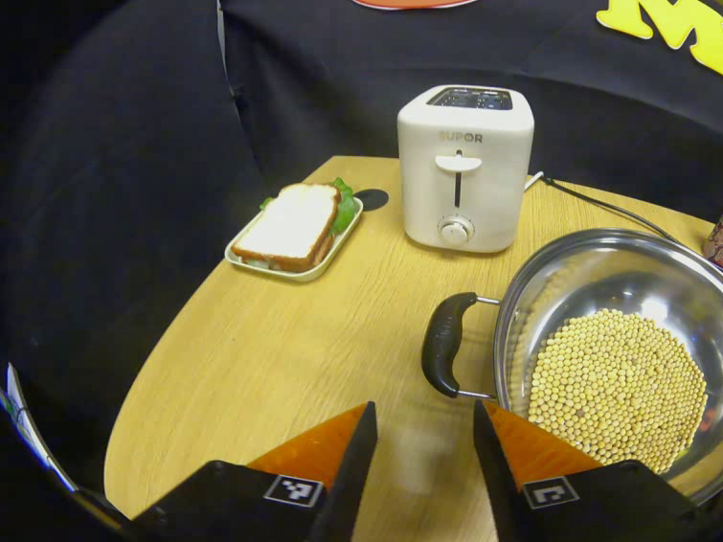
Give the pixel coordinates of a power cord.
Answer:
[619, 212]

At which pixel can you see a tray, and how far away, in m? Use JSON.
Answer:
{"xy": [305, 275], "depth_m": 0.297}

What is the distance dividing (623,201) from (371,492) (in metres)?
0.533

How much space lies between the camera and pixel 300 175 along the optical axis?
639mm

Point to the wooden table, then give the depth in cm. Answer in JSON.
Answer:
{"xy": [255, 362], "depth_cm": 24.9}

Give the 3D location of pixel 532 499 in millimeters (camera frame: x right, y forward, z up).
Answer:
(41, 50, -71)

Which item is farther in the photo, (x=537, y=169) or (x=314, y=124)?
(x=314, y=124)

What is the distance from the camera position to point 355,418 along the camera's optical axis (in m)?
0.126

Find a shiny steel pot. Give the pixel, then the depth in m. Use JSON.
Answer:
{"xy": [638, 351], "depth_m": 0.172}

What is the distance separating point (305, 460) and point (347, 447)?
0.018m

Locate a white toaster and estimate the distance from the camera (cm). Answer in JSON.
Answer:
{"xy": [463, 166], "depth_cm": 21.8}

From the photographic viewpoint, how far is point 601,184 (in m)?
0.436

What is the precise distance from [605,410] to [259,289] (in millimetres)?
341

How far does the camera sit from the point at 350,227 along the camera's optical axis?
337 mm

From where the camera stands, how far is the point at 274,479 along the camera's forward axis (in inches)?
2.83

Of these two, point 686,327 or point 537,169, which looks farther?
point 537,169

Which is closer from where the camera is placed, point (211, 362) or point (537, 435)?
point (537, 435)

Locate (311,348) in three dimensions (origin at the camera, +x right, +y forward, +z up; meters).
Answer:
(-0.044, 0.251, -0.073)

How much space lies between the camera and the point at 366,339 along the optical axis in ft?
0.817

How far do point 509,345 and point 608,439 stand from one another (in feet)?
0.397

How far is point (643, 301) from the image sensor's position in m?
0.194

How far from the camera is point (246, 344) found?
0.867 ft
